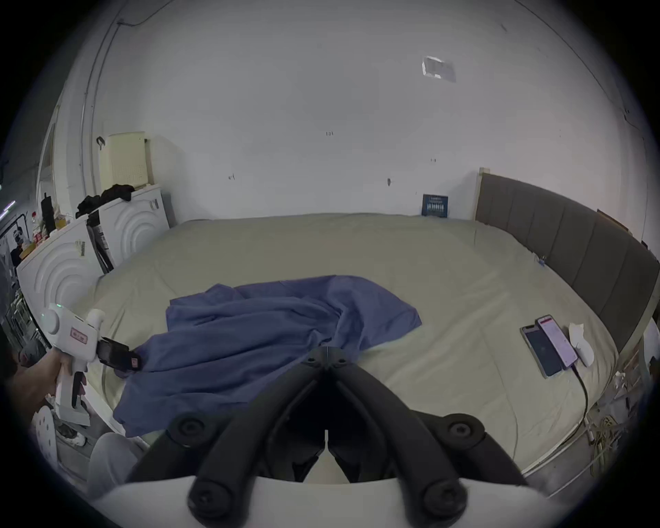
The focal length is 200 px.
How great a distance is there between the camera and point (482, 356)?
26.1 centimetres

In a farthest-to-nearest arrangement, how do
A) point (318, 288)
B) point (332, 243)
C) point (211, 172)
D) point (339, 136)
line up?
point (211, 172), point (339, 136), point (332, 243), point (318, 288)

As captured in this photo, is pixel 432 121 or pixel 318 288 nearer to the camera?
pixel 318 288

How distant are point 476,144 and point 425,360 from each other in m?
1.308

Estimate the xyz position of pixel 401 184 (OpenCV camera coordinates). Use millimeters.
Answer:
(421, -470, 1035)

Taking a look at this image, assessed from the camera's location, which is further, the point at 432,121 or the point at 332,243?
the point at 432,121

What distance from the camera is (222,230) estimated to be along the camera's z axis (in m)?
0.900

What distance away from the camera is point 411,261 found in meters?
0.556

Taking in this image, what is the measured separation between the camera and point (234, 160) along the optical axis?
1.027 m

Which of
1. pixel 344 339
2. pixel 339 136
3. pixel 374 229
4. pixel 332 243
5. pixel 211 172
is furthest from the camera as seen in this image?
pixel 211 172

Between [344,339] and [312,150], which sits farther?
[312,150]

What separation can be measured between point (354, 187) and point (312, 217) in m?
0.311

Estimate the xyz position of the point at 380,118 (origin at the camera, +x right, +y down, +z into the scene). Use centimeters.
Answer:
(28.2, -80.6, 86.4)

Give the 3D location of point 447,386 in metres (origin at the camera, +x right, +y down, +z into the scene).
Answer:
(0.185, 0.192, 0.232)

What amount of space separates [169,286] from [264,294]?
1.156 ft

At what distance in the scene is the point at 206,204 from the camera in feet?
3.848

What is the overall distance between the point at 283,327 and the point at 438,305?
32.9cm

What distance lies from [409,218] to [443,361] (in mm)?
841

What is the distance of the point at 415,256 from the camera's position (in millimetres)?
580

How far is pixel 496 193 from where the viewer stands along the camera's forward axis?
0.750 m

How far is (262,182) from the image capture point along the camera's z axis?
3.576 ft

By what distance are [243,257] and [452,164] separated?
122.3 cm

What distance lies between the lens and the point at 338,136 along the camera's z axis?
93.9 centimetres
